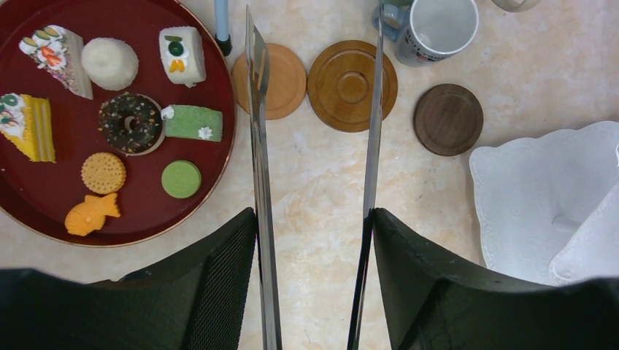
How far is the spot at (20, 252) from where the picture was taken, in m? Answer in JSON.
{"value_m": 0.373}

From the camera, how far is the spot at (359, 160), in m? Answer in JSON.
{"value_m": 0.394}

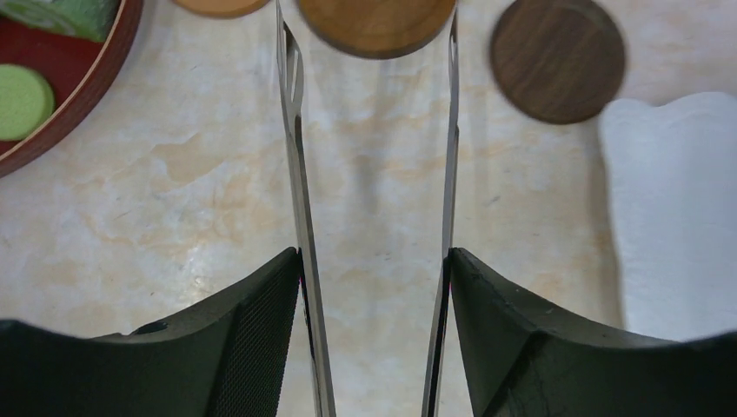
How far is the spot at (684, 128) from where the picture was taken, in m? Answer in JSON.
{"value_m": 0.225}

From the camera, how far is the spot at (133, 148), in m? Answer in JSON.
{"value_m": 0.227}

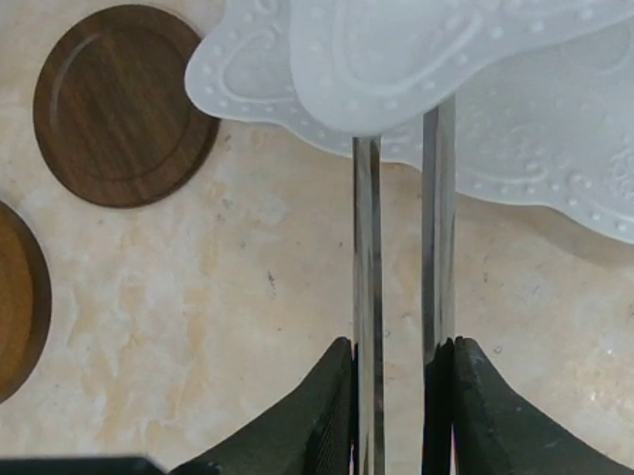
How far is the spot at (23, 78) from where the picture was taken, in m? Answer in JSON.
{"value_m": 0.312}

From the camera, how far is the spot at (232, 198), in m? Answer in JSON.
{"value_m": 0.272}

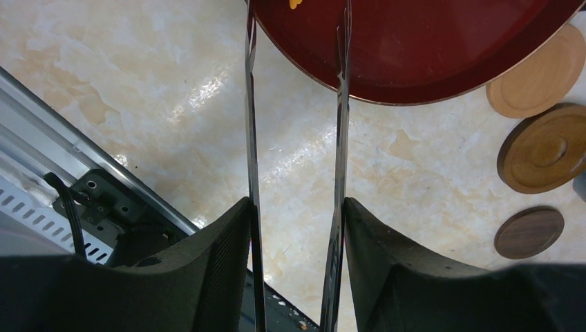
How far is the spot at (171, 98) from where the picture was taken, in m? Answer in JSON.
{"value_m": 0.272}

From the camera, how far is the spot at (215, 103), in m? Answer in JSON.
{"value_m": 0.277}

